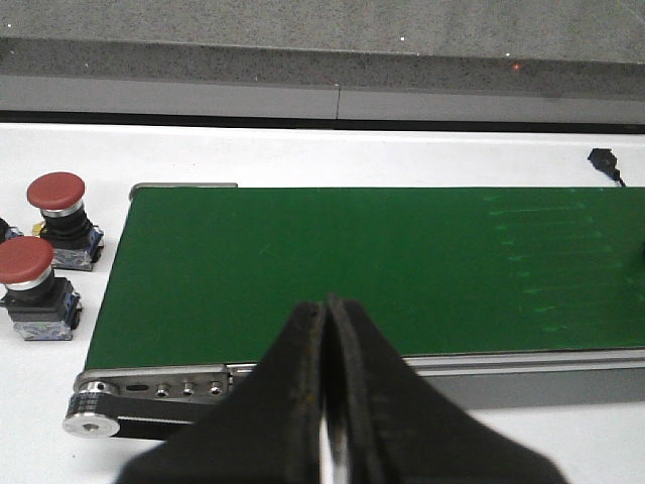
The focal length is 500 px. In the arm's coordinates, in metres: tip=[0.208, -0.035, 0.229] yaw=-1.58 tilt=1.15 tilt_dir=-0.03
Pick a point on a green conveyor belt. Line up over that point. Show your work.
Green conveyor belt: pixel (458, 269)
Where the gripper would land: below the picture
Error right in the picture: about 0.106 m
Error up in the picture: about 0.161 m
Picture right, in the arm's axes = (cos(yaw), sin(yaw)) = (cos(-1.58), sin(-1.58)) = (-0.009, -1.000)
Picture up, in the arm's axes = (-sin(yaw), cos(yaw)) = (1.000, -0.009)
Move = error right * picture right + error up * picture up = 0.106 * (-0.009, -1.000) + 0.161 * (1.000, -0.009) = (0.160, -0.107) m
Goal = tip + move = (0.208, -0.035) + (0.160, -0.107) = (0.368, -0.142) m
Distance to move = sqrt(0.160^2 + (-0.107)^2) = 0.192 m
Already lined up (within 0.02 m)? 0.192 >= 0.02, so no
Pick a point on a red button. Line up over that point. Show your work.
Red button: pixel (56, 191)
Where the gripper would land: below the picture
Error right in the picture: about -0.179 m
Error up in the picture: about 0.210 m
Picture right, in the arm's axes = (cos(yaw), sin(yaw)) = (cos(-1.58), sin(-1.58)) = (-0.009, -1.000)
Picture up, in the arm's axes = (-sin(yaw), cos(yaw)) = (1.000, -0.009)
Move = error right * picture right + error up * picture up = -0.179 * (-0.009, -1.000) + 0.210 * (1.000, -0.009) = (0.212, 0.177) m
Goal = tip + move = (0.208, -0.035) + (0.212, 0.177) = (0.420, 0.142) m
Distance to move = sqrt(0.212^2 + 0.177^2) = 0.276 m
Already lined up (within 0.02 m)? 0.276 >= 0.02, so no
